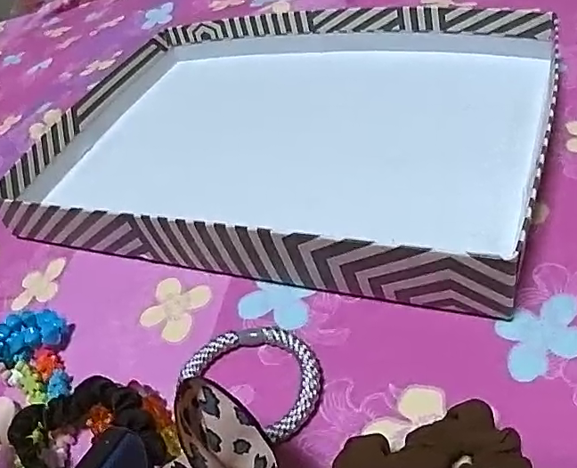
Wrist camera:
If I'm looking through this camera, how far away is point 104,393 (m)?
0.210m
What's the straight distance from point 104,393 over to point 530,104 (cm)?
27.7cm
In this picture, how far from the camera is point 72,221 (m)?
0.290m
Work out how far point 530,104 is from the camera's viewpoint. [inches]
11.8in
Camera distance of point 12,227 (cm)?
34.0cm
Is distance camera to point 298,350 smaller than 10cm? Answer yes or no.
No
